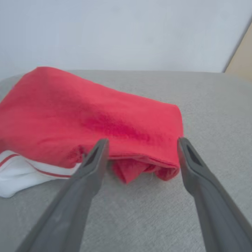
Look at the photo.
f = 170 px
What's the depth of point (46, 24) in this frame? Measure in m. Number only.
0.439
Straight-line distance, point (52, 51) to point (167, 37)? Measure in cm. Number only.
40.1
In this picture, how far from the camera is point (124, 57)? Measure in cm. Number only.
60.2
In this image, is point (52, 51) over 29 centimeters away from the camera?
yes
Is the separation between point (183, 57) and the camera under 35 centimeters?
no
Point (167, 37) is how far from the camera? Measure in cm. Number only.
62.6
